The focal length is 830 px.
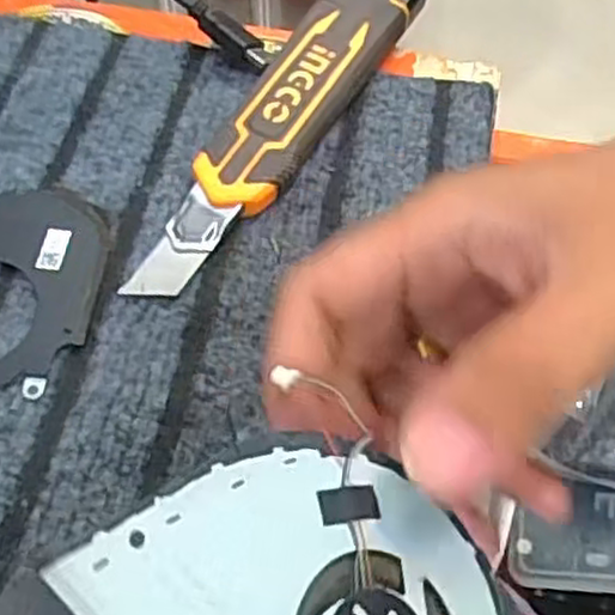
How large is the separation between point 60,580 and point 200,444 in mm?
117

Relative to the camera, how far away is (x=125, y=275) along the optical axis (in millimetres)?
290

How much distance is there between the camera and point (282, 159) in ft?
0.988

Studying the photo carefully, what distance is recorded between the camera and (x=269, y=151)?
0.986 ft

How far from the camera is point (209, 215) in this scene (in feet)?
0.959

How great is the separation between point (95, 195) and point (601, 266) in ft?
0.624

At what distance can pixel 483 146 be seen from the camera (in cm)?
32.5

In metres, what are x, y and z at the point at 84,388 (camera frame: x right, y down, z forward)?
(-0.071, 0.025, 0.269)

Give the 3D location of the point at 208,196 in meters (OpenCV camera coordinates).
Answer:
(-0.035, -0.040, 0.295)

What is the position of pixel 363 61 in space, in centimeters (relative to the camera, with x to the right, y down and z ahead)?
(2.2, -9.9, 32.6)

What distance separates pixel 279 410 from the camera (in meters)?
0.209

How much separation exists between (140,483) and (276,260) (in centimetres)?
8.8

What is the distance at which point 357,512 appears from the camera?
0.182 meters

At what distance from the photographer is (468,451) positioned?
0.570 ft

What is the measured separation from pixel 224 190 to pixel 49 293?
0.070 metres

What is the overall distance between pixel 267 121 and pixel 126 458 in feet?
0.427

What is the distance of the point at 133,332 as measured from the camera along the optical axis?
0.279 m

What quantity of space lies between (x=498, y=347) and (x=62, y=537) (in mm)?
143
